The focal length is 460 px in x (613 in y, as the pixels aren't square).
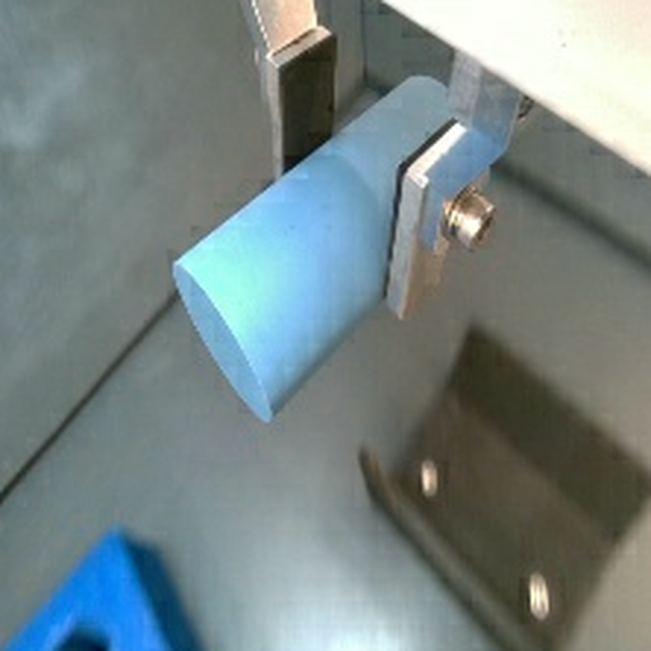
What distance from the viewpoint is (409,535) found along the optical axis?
0.268 metres

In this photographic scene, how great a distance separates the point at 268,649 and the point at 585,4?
29.0 centimetres

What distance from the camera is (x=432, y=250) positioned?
0.125 meters

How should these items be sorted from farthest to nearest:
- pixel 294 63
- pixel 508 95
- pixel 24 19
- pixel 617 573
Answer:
pixel 24 19
pixel 617 573
pixel 294 63
pixel 508 95

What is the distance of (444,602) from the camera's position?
269mm

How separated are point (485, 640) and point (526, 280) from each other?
18.5 cm

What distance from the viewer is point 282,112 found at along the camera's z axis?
0.142 m

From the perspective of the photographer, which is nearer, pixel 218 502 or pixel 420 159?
pixel 420 159

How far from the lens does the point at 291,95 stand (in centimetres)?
14.1

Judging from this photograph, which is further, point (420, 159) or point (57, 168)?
point (57, 168)

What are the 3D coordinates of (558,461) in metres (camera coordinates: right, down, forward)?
(0.137, 0.060, 0.270)

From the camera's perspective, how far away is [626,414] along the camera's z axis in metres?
0.288

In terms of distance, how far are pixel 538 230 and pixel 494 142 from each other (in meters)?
0.267

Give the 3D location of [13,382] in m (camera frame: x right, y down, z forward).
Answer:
(-0.235, 0.032, 0.341)

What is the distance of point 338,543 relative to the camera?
292 mm

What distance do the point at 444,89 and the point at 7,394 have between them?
34.9cm

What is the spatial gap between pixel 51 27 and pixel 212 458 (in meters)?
0.265

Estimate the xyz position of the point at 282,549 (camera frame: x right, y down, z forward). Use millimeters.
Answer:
(-28, 109, 298)

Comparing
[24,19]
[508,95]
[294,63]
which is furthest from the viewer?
[24,19]

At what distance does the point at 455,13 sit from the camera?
0.244 feet

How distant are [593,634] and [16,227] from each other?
42.4 centimetres

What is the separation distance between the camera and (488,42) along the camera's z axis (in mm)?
72

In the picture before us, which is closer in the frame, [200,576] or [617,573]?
[617,573]
